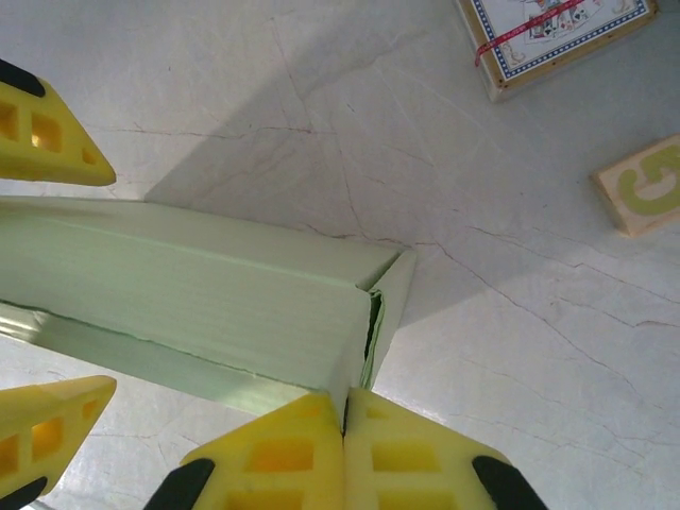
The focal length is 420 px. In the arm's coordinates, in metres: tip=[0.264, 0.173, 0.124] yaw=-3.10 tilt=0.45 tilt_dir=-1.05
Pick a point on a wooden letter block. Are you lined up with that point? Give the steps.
Wooden letter block: pixel (643, 186)
Where the gripper would land: (390, 317)
Error right in the picture: about 0.098 m
Error up in the picture: about 0.057 m
Picture right, in the arm's axes = (cos(yaw), sin(yaw)) = (cos(-3.10), sin(-3.10)) = (-0.999, -0.042)
Picture up, in the arm's axes = (-sin(yaw), cos(yaw)) = (0.042, -0.999)
Move = error right * picture right + error up * picture up = 0.098 * (-0.999, -0.042) + 0.057 * (0.042, -0.999) = (-0.096, -0.061) m
Target = tip + move = (0.264, 0.173) + (-0.096, -0.061) = (0.168, 0.112) m
Length of the move = sqrt((-0.096)^2 + (-0.061)^2) = 0.114 m
Lined up (within 0.02 m)? 0.114 >= 0.02, so no
